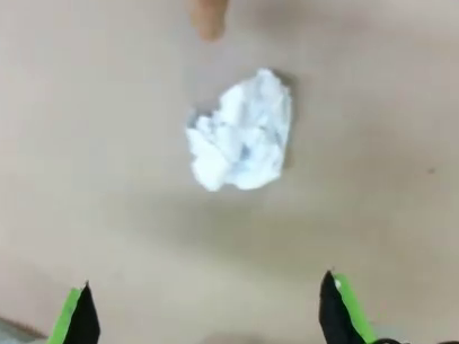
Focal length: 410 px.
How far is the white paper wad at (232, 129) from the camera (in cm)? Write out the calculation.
True span ≈ 5.4 cm
Endpoints: (185, 131), (291, 127)
Span in pixels = √((291 − 185)² + (131 − 127)²) = 106 px
Distance = focal length × true span ÷ span in pixels = 410 × 5.4 ÷ 106 = 20.9 cm
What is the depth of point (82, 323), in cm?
12.6
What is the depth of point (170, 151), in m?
0.232
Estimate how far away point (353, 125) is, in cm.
20.3
